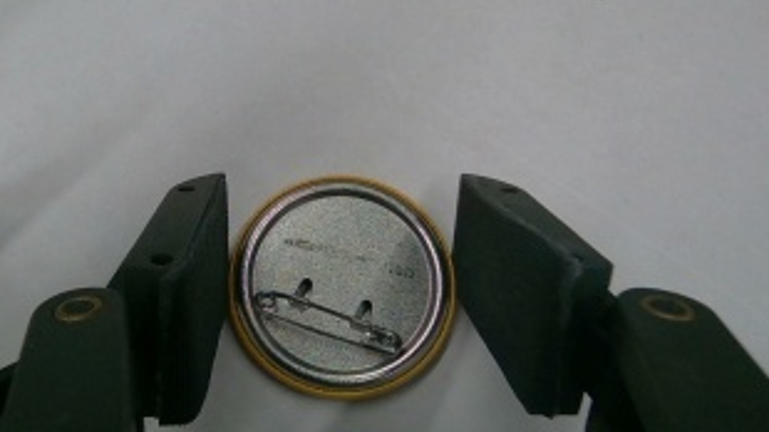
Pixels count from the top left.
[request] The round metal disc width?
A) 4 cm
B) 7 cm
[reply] A
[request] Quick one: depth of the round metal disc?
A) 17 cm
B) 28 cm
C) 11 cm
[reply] C
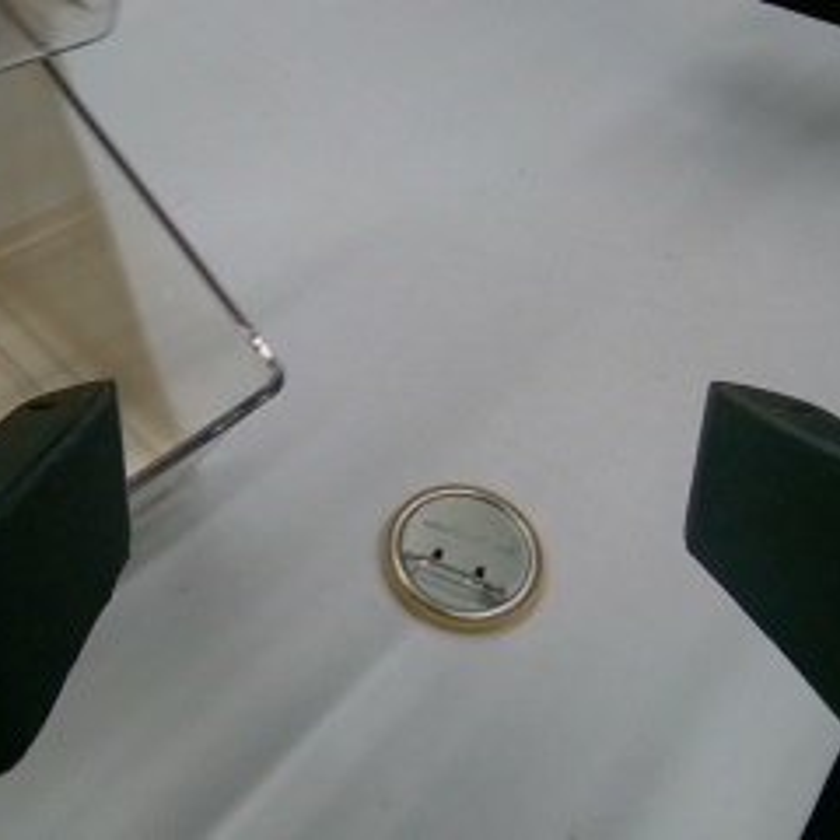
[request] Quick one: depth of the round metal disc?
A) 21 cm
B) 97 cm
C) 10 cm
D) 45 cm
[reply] A
